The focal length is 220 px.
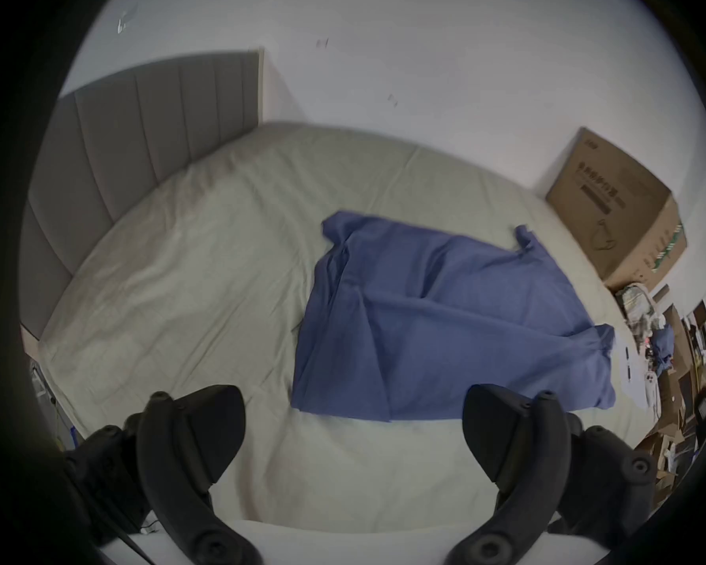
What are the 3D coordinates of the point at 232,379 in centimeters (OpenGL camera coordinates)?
(-12.1, -9.8, -19.2)

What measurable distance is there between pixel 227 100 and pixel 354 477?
3.244ft

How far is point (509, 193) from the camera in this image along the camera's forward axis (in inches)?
25.67

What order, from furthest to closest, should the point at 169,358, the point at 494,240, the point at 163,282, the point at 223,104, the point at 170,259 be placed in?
the point at 223,104 → the point at 494,240 → the point at 170,259 → the point at 163,282 → the point at 169,358

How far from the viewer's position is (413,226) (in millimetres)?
383

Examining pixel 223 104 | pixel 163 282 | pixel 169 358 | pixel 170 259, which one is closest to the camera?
pixel 169 358

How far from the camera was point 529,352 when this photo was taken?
0.261 meters

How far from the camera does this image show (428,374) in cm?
22.9

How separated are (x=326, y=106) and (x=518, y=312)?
3.331 feet

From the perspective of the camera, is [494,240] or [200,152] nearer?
[494,240]

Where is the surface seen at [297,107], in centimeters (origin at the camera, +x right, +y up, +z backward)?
(-25.0, 77.9, -78.4)

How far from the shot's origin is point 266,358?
8.39 inches

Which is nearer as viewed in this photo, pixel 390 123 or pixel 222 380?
pixel 222 380

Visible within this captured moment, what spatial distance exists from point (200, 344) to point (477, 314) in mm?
358

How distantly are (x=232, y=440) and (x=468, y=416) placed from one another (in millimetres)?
99

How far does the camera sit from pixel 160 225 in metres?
0.299

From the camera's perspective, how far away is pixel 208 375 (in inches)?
7.40

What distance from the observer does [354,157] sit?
544 millimetres

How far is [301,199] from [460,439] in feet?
1.413

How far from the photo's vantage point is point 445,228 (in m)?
0.406

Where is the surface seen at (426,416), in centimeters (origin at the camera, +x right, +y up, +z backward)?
(7.6, -13.9, -19.9)

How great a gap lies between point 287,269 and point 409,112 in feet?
2.935

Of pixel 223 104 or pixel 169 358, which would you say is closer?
pixel 169 358
